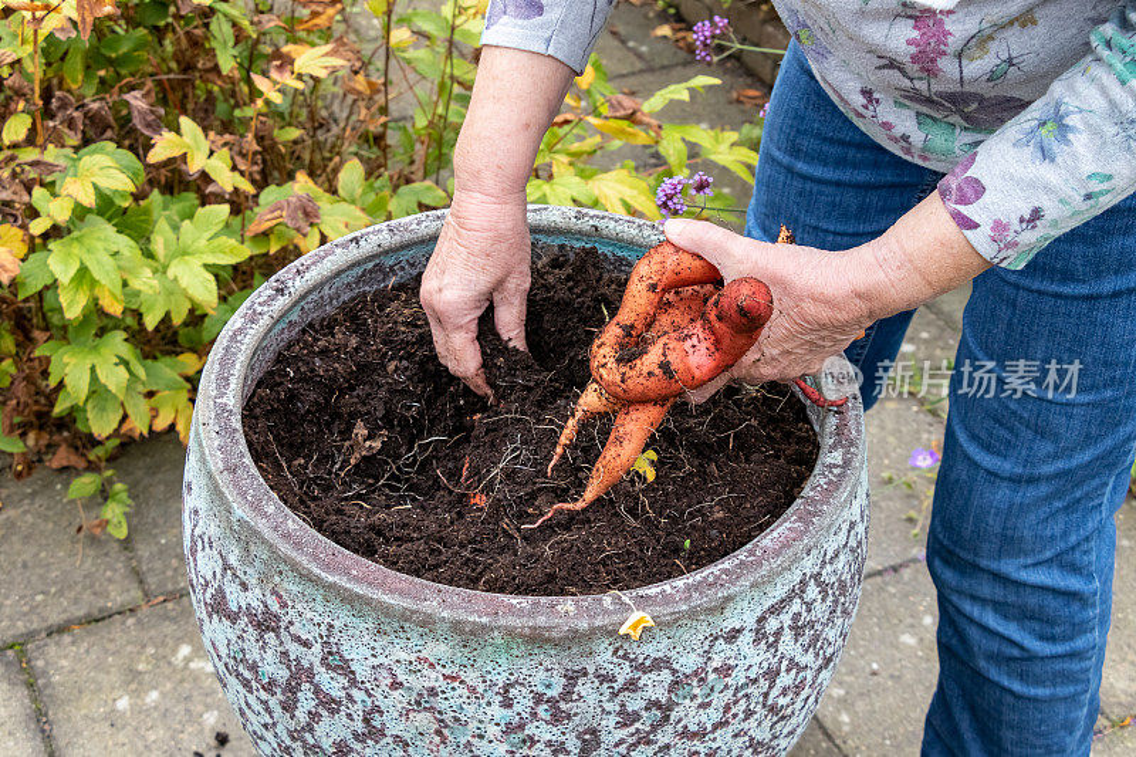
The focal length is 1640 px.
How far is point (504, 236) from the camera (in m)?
1.320
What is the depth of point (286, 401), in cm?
135.0
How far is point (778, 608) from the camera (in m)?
1.164
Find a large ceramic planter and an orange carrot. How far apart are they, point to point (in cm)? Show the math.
Large ceramic planter: at (473, 644), depth ≈ 110.6 cm
Orange carrot: at (687, 347), depth ≈ 116.9 cm
Gap in the image plane ≈ 25.1 cm
Depth gap = 116.9 - 110.6 = 6.3 cm
Total distance = √(gap in the image plane² + depth gap²) = √(25.1² + 6.3²) = 25.9 cm
